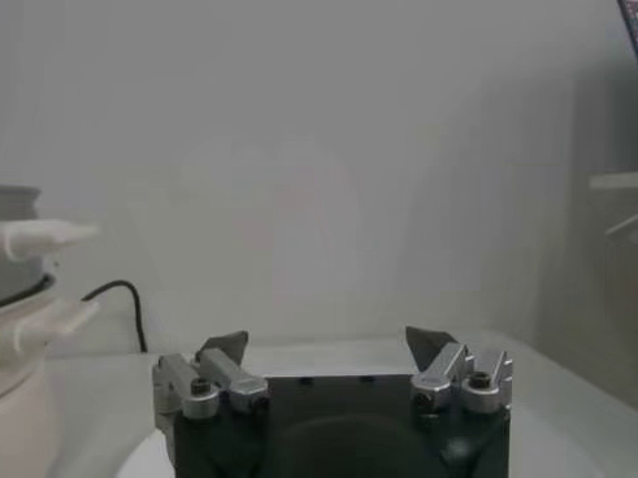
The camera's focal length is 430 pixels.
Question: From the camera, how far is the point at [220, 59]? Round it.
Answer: Approximately 55 centimeters

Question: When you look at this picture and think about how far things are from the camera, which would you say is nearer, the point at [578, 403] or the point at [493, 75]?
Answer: The point at [578, 403]

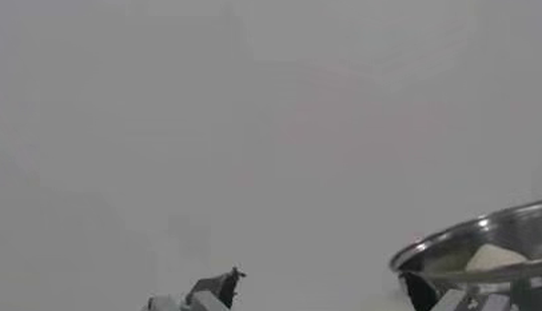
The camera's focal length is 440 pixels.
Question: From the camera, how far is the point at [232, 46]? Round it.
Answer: Approximately 68 centimeters

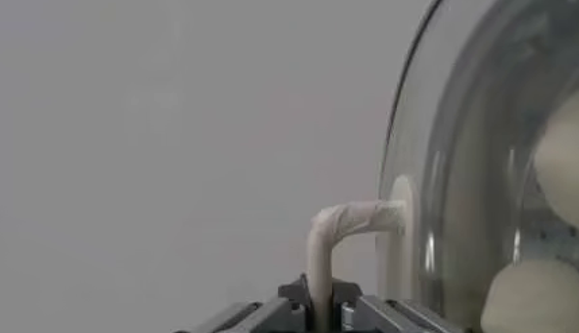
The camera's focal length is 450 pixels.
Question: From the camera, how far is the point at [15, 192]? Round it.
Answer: Approximately 44 centimeters

